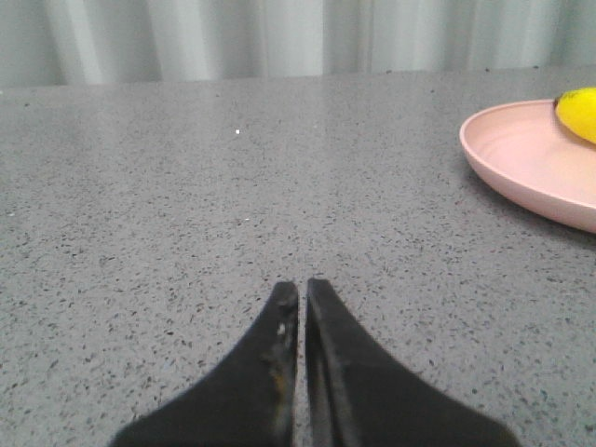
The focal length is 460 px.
Q: Which way do you shift the gripper sideways to narrow the gap between it and the plate seen at (518, 146)?
A: Right.
Q: The banana seen at (575, 104) needs to end up where the plate seen at (518, 146) is; how far left/right, up/down and forward/back should it go by the camera's axes? Roughly is fine.
A: Left by 4 cm, down by 3 cm, forward by 1 cm.
